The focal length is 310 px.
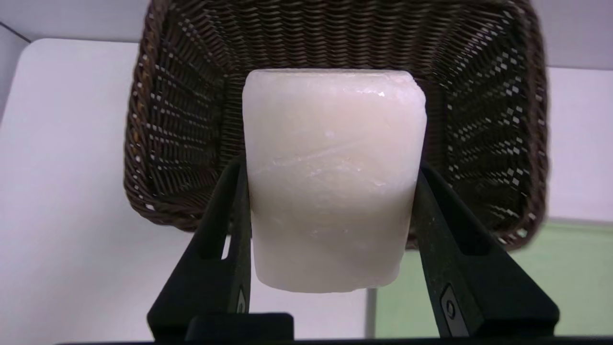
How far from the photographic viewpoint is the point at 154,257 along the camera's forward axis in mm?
312

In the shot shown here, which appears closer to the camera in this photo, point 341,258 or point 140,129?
point 341,258

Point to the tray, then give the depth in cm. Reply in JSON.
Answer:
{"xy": [551, 273], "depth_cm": 28.7}

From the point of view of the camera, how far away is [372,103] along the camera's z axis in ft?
0.338

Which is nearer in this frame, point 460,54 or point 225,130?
point 460,54

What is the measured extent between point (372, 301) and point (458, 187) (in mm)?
133

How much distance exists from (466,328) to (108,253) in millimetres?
345

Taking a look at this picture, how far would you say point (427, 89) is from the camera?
320 mm

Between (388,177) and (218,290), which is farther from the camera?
(388,177)

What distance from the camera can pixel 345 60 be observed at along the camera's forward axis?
309mm

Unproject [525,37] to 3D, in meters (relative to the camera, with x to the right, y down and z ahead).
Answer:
(0.164, -0.103, 0.229)

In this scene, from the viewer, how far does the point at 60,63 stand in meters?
0.366

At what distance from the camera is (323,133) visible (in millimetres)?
106

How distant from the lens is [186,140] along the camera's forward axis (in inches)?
10.82

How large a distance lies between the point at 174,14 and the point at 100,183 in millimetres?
199

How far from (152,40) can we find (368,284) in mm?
235

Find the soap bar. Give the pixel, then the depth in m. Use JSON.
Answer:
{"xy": [332, 177], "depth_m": 0.112}

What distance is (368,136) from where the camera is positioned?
10.6 centimetres

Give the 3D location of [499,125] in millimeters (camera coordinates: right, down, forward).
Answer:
(153, -39, 243)
